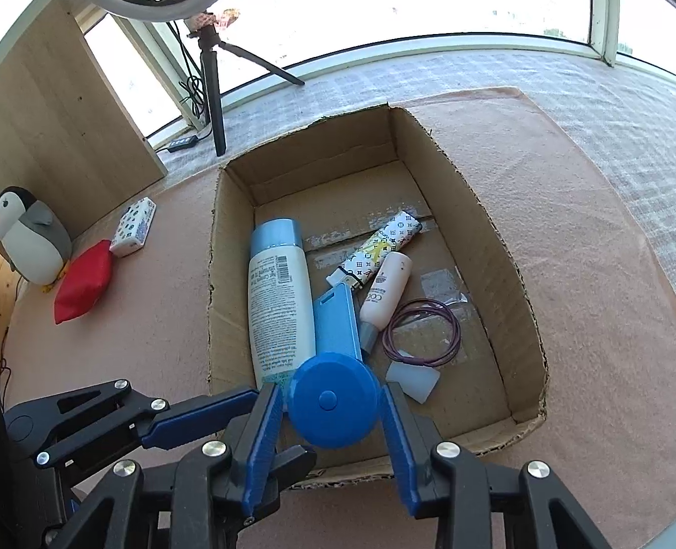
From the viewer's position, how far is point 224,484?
0.06 m

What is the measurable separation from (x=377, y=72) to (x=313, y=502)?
538 mm

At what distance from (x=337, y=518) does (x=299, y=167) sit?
0.28m

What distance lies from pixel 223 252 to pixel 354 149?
5.88 inches

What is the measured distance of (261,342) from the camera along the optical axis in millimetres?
193

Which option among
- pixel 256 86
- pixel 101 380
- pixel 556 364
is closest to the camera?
pixel 556 364

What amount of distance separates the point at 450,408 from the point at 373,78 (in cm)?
45.1

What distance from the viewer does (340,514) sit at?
15.3 cm

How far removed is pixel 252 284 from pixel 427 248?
5.18 inches

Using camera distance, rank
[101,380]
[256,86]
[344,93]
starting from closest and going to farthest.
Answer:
1. [101,380]
2. [344,93]
3. [256,86]

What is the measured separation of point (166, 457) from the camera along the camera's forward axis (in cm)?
19.9

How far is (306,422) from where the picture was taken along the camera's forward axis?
0.11m

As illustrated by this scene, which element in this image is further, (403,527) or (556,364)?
(556,364)

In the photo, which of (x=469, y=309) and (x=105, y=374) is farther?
(x=105, y=374)

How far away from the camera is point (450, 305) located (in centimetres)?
19.9

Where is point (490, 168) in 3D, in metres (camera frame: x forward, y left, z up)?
(0.258, -0.143, 0.104)

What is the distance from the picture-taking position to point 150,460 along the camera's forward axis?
201 millimetres

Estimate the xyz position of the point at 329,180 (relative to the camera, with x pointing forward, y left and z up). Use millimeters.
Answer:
(290, 8, 91)

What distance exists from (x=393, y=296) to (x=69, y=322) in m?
0.46

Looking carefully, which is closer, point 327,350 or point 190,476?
point 190,476

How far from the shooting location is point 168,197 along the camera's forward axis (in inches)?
14.98

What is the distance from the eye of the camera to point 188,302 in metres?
0.27

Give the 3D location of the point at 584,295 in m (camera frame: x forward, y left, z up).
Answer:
(0.179, -0.185, -0.008)
